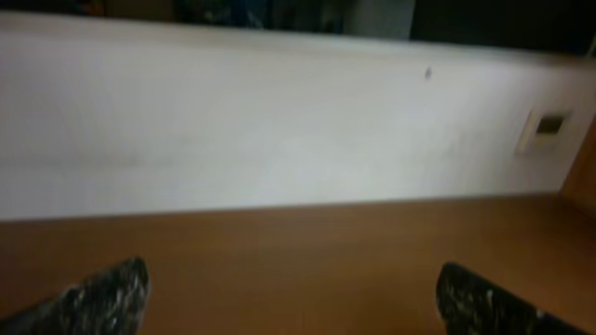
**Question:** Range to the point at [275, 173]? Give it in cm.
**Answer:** ~70.2 cm

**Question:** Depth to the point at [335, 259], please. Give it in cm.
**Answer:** ~58.6 cm

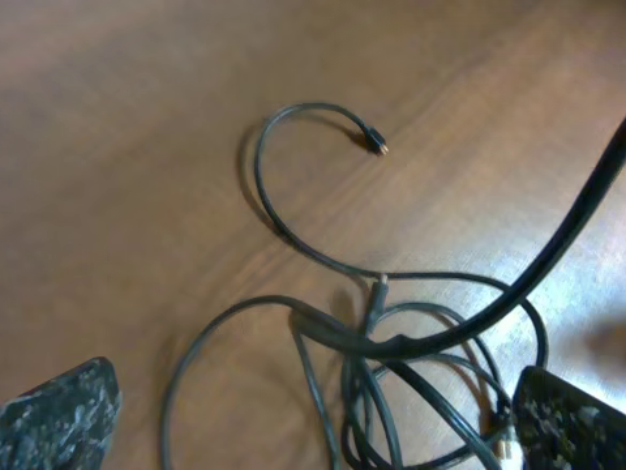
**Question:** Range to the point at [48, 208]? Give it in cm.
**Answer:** ~32.0 cm

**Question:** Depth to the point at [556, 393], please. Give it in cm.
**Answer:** ~8.0 cm

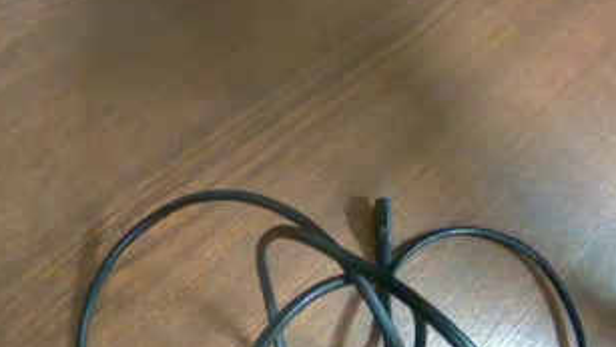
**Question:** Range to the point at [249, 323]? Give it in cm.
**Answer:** ~35.5 cm

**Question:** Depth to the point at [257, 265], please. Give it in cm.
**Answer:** ~37.3 cm

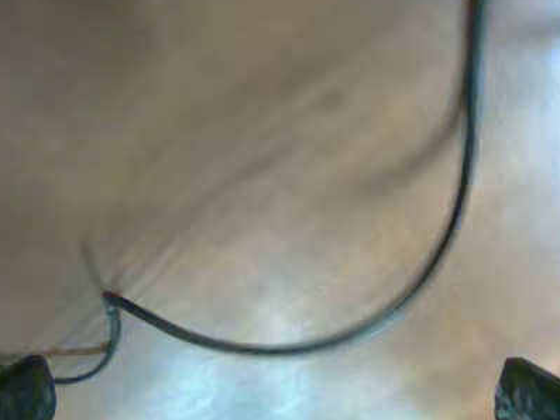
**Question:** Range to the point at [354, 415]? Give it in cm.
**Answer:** ~35.9 cm

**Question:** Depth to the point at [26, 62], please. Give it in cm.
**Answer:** ~24.0 cm

